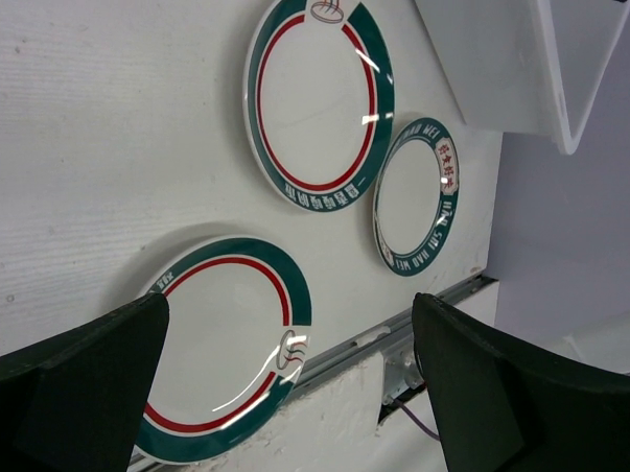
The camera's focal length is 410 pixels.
(1) how far till the fingertips are even with the round teal-rimmed plate at (417, 195)
(Unit: cm) Number only.
Solution: 32.2
(2) How far must the arm move sideways so the gripper is aligned with the round teal-rimmed plate at (417, 195) (cm)? Number only. Count left as positive.
Solution: -15.5
(3) What's the sideways correction so the jaws line up with the plastic bin at (523, 62) (cm)? Number only. Use signs: + is left.
Solution: -24.0
(4) Project the fingertip-to-plastic bin at (523, 62) vector onto the approach axis: how long is it (cm)? Number only.
Solution: 35.0
